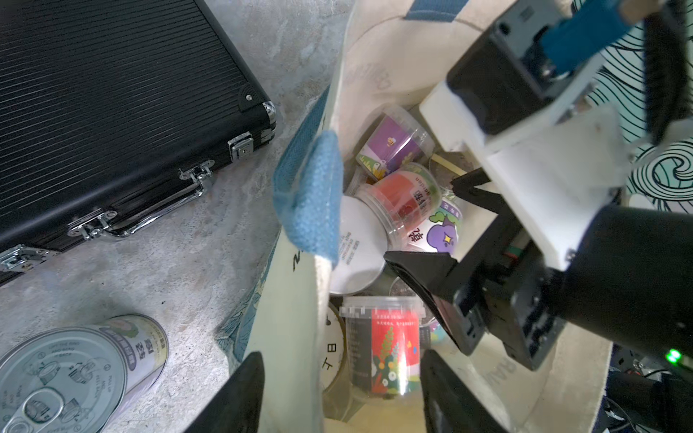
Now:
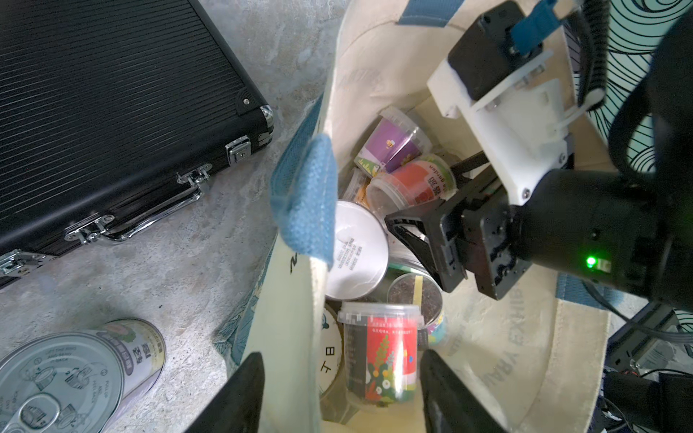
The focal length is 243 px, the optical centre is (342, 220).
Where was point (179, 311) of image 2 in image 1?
[182, 307]
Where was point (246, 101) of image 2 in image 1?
[248, 97]
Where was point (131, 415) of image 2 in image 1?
[134, 410]
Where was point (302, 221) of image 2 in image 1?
[307, 219]
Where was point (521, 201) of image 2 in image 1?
moved
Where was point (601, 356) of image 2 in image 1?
[607, 355]
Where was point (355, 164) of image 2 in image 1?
[356, 161]
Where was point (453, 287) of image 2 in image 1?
moved
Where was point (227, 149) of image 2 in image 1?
[230, 146]
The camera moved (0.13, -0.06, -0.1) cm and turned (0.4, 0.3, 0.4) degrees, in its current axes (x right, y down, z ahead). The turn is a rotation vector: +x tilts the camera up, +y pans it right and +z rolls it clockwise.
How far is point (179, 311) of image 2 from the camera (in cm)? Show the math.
In image 1: (182, 307)
Lens distortion: small
Corrected for the turn = (182, 307) rotated by (-0.4, -0.3, -0.4) degrees = (180, 310)
Shift in x = 180 - 179 = 1 px, too small to triangulate
Estimated depth: about 25.1 cm
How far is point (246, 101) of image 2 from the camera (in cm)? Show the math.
In image 1: (248, 97)
Lens distortion: small, but non-square pixels can throw off triangulation
Estimated depth: about 25.7 cm
